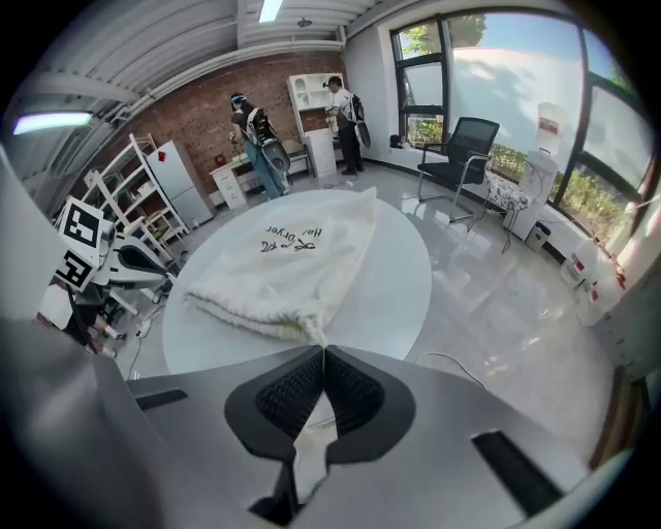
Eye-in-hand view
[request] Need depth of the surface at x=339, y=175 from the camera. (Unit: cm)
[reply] 242.3 cm.
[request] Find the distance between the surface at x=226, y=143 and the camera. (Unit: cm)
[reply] 193.2 cm.
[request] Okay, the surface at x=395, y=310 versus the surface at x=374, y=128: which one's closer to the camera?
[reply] The surface at x=395, y=310.
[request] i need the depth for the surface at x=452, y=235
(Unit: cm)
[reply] 107.8 cm.
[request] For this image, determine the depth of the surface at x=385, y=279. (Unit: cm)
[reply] 17.9 cm.
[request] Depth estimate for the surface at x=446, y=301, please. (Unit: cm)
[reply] 75.5 cm.
